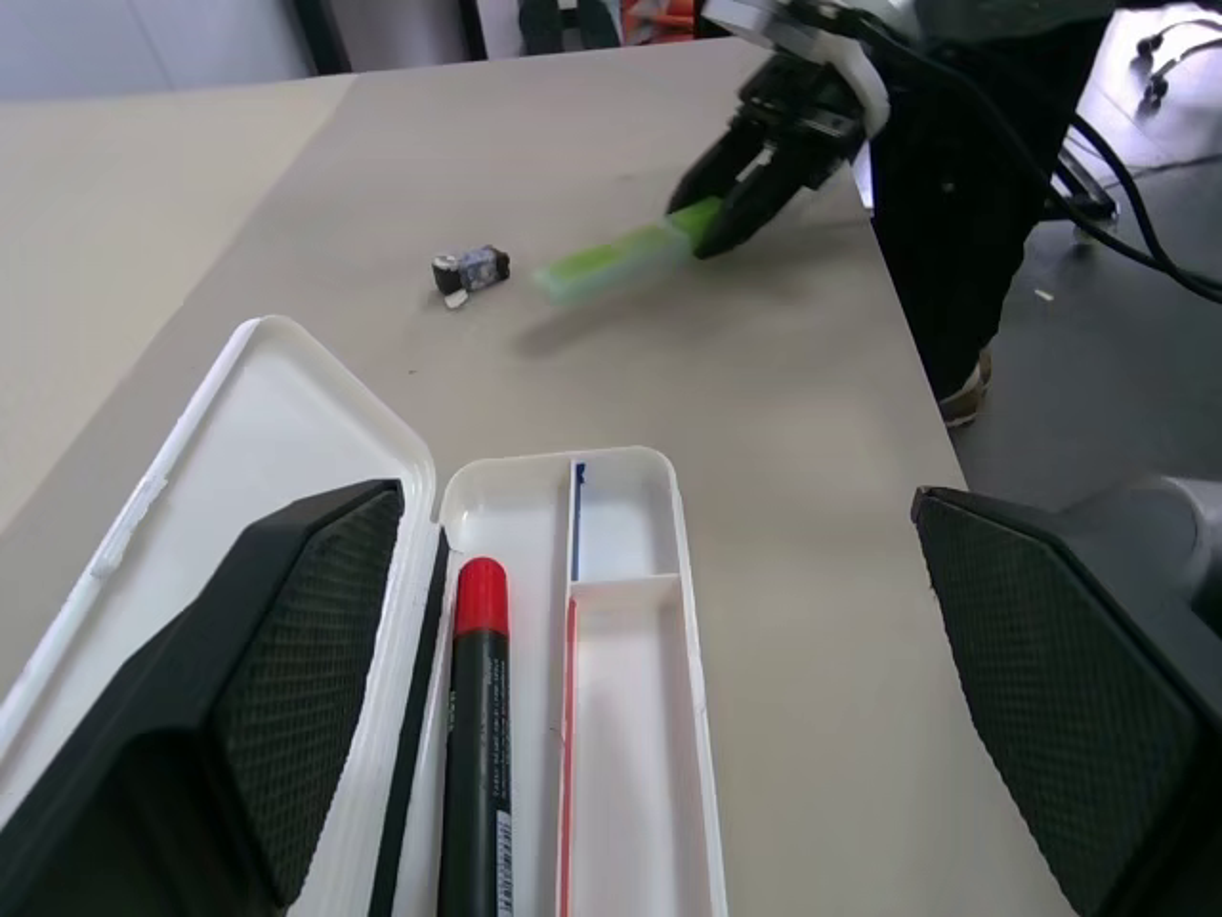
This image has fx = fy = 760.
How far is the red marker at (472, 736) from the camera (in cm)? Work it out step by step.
True span ≈ 1.7 cm
Endpoints: (447, 736), (508, 736)
Span in pixels = 508 − 447 = 61 px
Depth = focal length × true span ÷ span in pixels = 760 × 1.7 ÷ 61 = 21.2 cm
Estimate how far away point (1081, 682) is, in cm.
6.8
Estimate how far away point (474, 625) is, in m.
0.23
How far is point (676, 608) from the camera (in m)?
0.25
